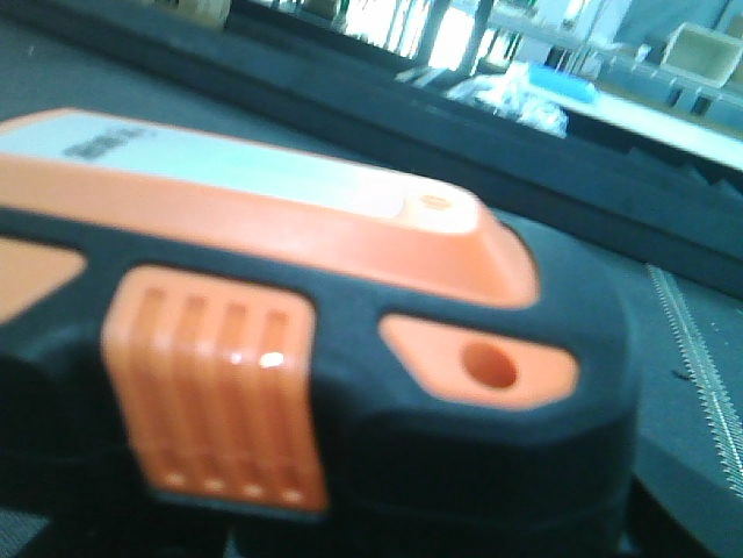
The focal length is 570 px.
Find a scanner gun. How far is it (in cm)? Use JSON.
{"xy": [291, 348], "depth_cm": 6.0}
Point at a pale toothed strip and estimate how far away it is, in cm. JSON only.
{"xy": [697, 371], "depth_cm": 46.2}
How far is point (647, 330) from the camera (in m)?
0.500
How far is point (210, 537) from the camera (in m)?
0.079
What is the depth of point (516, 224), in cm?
8.8
